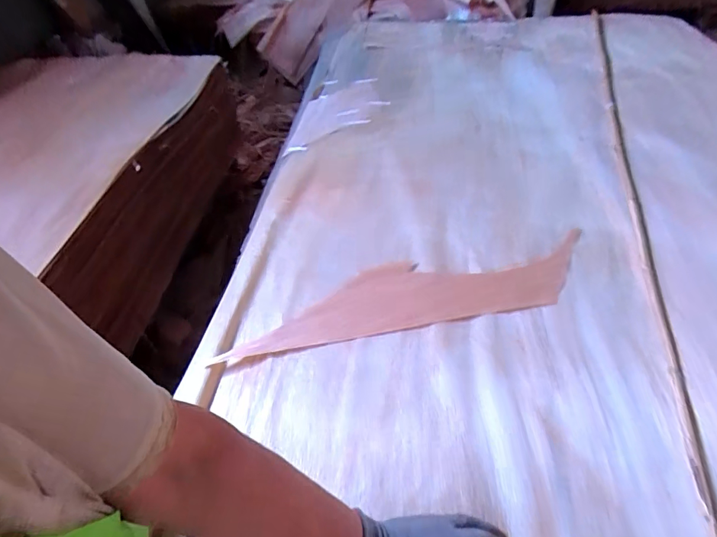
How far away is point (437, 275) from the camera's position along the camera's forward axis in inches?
25.75

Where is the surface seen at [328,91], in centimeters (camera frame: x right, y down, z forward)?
(-8.9, -53.0, 119.1)

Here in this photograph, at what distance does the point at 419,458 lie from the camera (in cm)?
47.8

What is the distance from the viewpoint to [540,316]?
592 millimetres

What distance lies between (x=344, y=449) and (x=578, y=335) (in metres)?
0.358

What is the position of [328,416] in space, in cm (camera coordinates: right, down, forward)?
(-3.9, 19.1, 51.5)

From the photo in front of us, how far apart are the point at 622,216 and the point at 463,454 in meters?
0.512

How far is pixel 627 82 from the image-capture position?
103.6 centimetres

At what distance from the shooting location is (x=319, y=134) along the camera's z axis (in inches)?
40.21

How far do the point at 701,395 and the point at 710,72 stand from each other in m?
1.024

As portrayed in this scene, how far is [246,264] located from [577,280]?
1.814 feet

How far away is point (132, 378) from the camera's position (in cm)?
26.4

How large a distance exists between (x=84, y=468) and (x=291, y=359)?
13.70 inches

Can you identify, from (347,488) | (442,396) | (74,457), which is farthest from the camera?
(442,396)

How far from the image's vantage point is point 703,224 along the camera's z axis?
2.218ft

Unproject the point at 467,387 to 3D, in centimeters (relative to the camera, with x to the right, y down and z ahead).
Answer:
(14.1, 15.5, 51.6)

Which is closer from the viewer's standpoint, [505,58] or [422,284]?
[422,284]

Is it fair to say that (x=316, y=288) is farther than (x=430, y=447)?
Yes

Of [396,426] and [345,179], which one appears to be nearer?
[396,426]

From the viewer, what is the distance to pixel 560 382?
51.7 cm

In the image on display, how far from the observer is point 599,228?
691 mm

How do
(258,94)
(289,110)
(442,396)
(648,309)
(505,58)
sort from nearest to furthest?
1. (442,396)
2. (648,309)
3. (505,58)
4. (289,110)
5. (258,94)

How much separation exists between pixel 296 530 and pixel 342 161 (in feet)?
2.449
